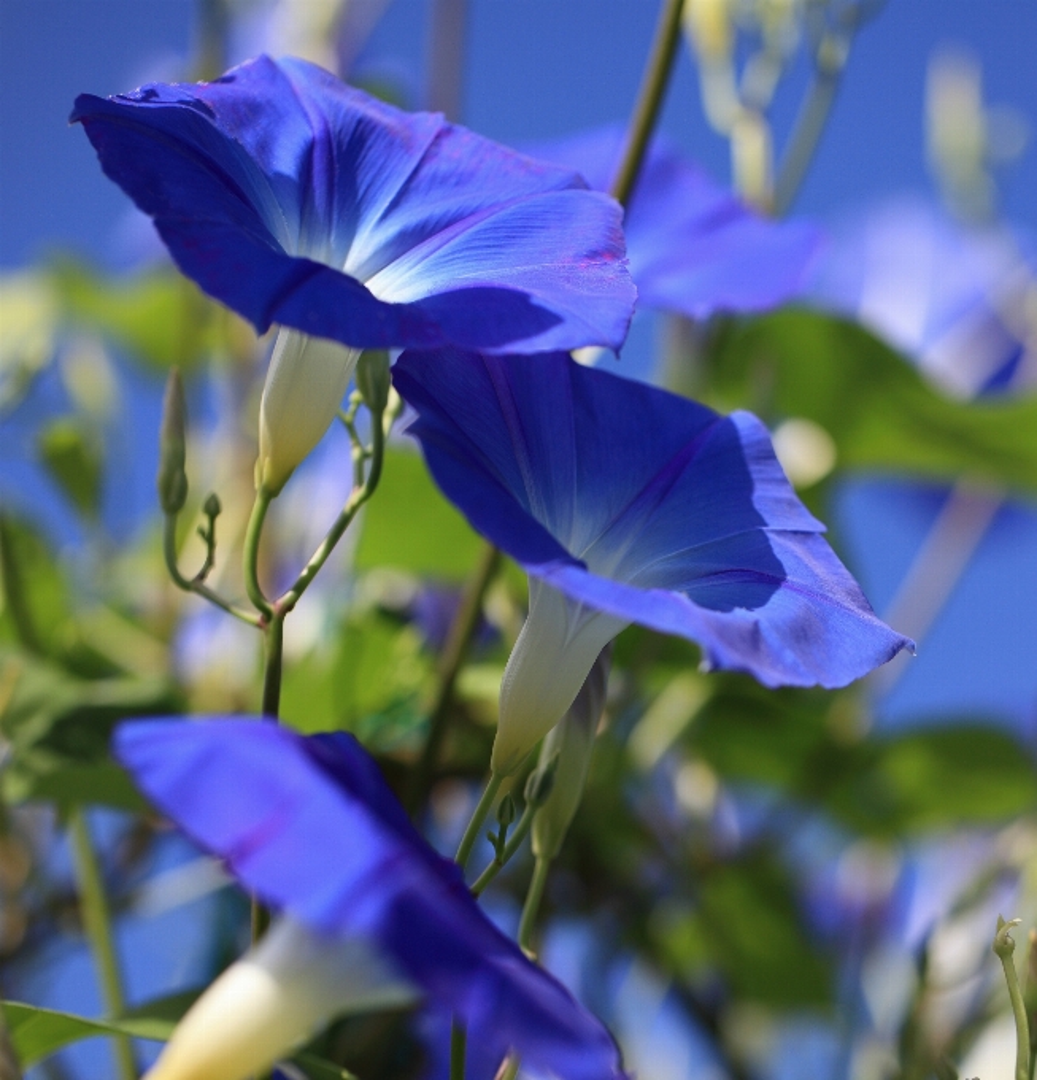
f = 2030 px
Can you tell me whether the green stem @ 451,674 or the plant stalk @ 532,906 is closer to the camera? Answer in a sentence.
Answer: Of the plant stalk @ 532,906 and the green stem @ 451,674, the one nearer the lens is the plant stalk.
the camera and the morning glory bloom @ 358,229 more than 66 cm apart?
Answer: No.
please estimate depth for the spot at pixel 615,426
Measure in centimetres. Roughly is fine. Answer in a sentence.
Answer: The spot at pixel 615,426 sits 29 cm from the camera.
